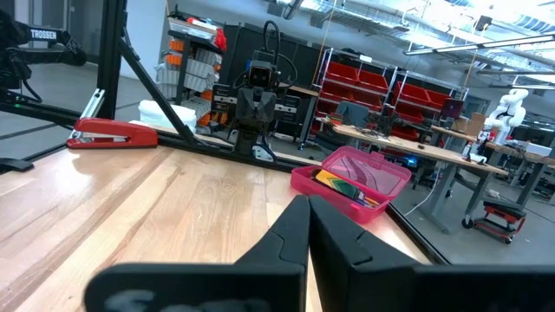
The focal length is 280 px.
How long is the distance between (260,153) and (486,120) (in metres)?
3.053

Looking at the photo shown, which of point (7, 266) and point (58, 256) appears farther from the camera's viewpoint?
point (58, 256)

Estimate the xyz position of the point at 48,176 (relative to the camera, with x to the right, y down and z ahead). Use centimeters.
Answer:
(-37.4, 3.1, 45.1)

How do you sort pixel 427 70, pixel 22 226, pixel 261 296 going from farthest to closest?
1. pixel 427 70
2. pixel 22 226
3. pixel 261 296

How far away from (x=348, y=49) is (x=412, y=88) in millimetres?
1188

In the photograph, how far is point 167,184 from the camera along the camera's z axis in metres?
0.534

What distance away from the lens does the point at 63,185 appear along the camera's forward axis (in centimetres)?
43.8

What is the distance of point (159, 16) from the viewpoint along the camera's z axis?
165.31 inches

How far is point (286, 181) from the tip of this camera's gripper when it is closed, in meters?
0.597

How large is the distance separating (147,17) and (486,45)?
5.291m

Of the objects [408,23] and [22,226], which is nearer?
[22,226]

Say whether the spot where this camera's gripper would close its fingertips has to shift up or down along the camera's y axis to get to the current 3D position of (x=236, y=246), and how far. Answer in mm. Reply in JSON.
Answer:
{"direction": "down", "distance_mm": 110}

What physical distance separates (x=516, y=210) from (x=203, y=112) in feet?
11.506

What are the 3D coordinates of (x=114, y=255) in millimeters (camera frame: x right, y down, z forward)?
(-193, 116, 329)

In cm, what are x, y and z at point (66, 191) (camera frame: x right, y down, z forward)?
(-32.3, 5.3, 42.2)

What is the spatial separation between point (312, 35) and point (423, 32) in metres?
1.864

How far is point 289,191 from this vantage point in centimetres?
64.8

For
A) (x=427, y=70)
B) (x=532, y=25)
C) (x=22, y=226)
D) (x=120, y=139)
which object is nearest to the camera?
(x=22, y=226)

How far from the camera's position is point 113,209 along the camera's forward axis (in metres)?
0.413

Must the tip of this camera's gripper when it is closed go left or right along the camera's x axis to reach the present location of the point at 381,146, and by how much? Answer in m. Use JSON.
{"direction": "right", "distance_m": 0.943}

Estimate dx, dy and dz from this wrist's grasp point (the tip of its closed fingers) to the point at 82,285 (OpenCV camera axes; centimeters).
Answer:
(-20.7, 11.0, 17.0)

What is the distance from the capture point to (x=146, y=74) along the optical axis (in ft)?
2.213

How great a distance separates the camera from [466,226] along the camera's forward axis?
306.7 cm

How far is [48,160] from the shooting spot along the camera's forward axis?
49.9 centimetres

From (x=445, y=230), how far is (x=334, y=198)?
2.758 m

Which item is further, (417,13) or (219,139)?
(417,13)

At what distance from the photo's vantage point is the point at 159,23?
4.219m
